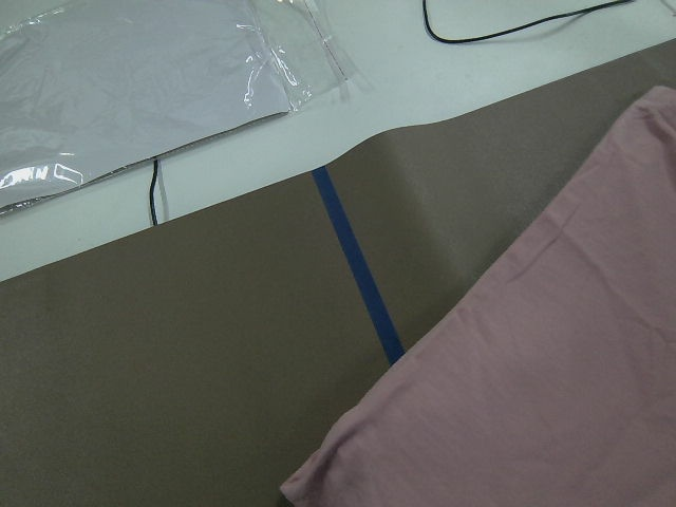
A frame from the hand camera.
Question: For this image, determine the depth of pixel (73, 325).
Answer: 11.9 inches

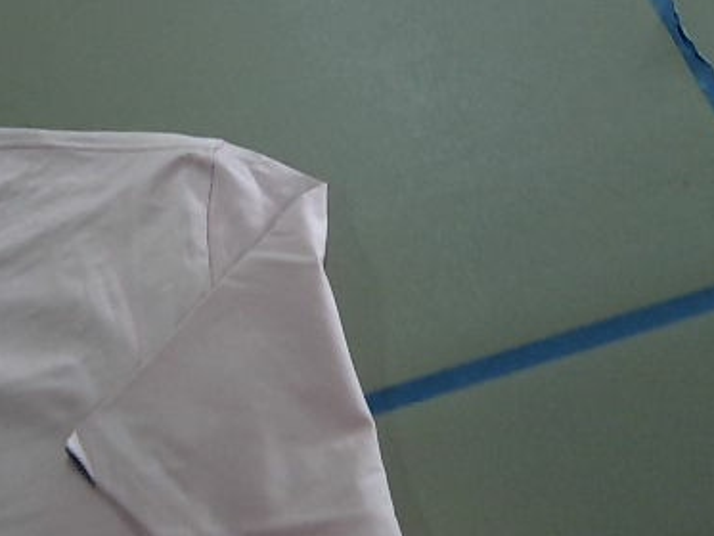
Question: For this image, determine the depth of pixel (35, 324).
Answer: 15.8 inches

